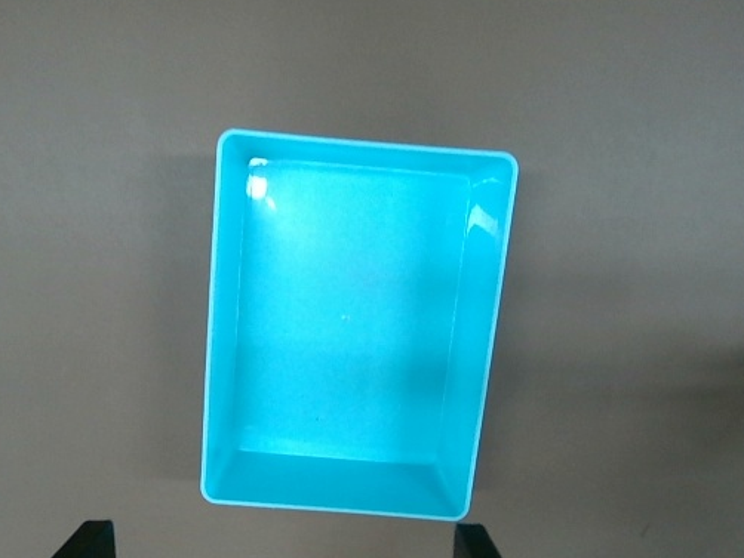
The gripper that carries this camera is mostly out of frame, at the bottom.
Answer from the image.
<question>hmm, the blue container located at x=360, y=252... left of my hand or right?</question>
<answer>Right</answer>
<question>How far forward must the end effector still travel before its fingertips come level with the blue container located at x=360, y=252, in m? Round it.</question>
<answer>0.42 meters</answer>
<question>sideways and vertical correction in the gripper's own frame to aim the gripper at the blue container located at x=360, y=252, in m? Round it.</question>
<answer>Right: 0.05 meters and up: 0.11 meters</answer>
